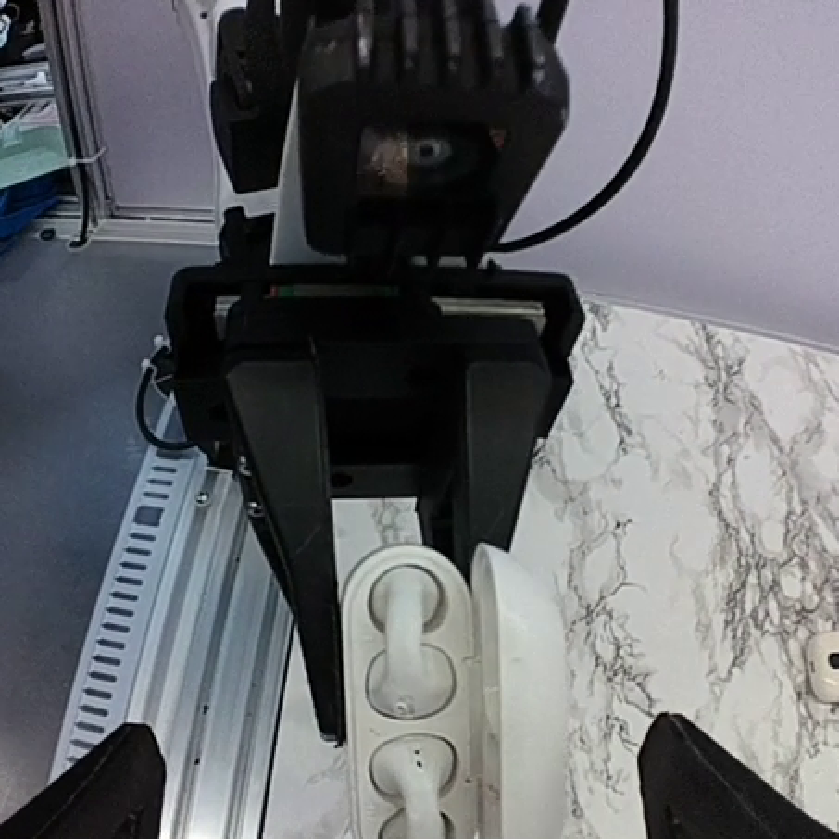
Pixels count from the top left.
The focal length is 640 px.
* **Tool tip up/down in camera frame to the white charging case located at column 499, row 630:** Up.
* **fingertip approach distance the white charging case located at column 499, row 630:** 1.0 centimeters.
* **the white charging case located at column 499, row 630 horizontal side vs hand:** Right.
